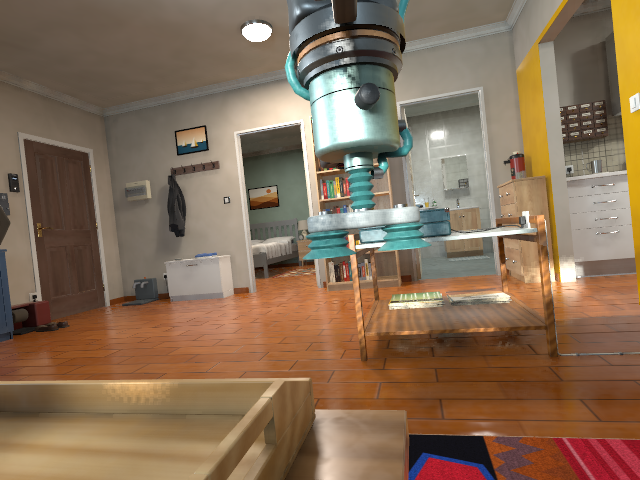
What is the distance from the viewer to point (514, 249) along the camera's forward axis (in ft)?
11.90

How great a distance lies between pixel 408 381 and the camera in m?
1.56

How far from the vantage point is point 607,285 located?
300.4cm

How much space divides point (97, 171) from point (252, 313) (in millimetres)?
3232

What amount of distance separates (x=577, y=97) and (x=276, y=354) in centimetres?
393.2

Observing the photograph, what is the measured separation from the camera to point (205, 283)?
15.068 feet

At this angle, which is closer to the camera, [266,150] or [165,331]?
[165,331]

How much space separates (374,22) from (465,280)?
410.6cm

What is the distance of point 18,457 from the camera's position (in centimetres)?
35.7

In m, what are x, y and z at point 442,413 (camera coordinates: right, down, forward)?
(0.408, 0.578, 1.268)

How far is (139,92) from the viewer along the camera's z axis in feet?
15.54

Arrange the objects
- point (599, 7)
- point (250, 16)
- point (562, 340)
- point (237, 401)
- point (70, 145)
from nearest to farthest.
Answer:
point (237, 401), point (562, 340), point (250, 16), point (599, 7), point (70, 145)

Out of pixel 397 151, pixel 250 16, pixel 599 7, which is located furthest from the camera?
pixel 599 7

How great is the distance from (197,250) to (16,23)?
2790 mm

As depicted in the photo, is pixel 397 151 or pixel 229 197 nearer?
pixel 397 151

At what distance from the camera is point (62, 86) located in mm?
4356

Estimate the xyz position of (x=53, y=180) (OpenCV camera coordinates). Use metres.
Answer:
(-3.068, -0.685, 4.385)

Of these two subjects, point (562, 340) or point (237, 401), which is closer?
point (237, 401)

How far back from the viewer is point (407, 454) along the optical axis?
33.7 cm

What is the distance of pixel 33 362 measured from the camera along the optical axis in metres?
2.49

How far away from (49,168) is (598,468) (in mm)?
5273

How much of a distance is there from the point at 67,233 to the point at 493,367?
4737 mm

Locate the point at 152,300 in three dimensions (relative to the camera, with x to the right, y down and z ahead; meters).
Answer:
(-2.160, 0.780, 4.912)
